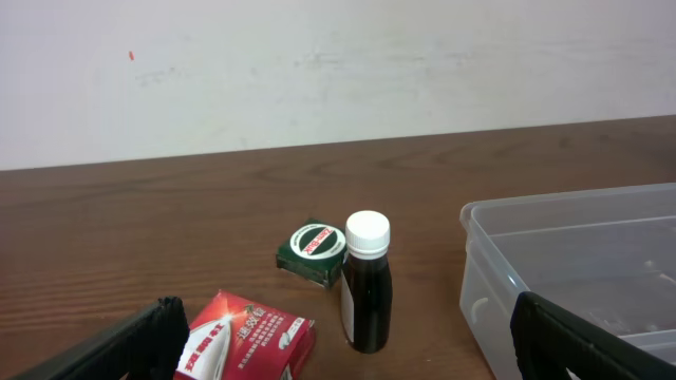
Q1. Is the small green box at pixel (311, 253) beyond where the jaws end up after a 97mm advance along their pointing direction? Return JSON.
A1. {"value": true}

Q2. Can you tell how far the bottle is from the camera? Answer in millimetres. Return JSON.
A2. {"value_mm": 234}

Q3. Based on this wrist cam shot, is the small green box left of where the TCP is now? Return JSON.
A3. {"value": true}

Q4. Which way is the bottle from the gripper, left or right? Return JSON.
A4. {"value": "right"}

